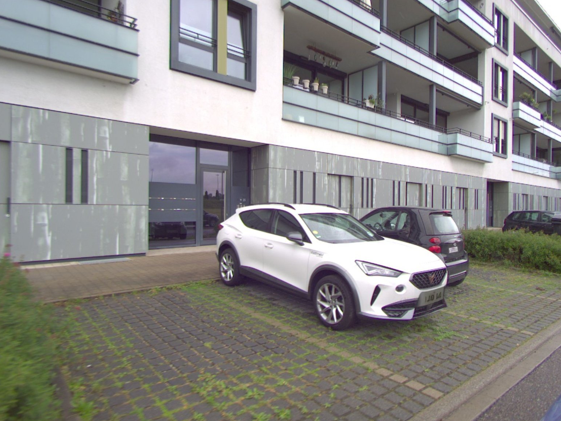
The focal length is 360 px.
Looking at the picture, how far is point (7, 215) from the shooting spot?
762cm

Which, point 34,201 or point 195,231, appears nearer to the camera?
point 34,201

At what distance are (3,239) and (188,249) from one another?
4.40 meters

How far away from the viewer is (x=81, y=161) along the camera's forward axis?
844cm

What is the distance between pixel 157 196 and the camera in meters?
10.7

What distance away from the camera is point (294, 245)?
532cm

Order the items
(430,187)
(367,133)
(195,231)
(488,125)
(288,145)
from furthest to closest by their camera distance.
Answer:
(488,125) > (430,187) > (367,133) > (288,145) > (195,231)

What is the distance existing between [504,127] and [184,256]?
24.6 m

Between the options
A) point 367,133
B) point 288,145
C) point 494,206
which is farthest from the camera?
point 494,206

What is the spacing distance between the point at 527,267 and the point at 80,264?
10.7 m

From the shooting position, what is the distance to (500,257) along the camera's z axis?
10032 millimetres

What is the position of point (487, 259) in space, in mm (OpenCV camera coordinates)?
(5807, 1316, 10065)

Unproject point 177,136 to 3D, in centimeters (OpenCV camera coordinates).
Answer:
(-310, -215, 1092)

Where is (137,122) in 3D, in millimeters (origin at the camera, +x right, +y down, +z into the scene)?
(-3628, -2145, 9223)

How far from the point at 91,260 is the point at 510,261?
34.7 feet

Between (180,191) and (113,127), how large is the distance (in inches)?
111

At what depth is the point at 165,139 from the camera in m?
11.4

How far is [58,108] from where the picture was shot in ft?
26.7

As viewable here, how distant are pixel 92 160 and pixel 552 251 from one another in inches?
448

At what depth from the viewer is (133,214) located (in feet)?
30.2

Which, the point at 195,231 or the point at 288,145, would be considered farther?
the point at 288,145

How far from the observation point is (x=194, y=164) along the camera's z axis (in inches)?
448

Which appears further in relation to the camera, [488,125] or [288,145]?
[488,125]
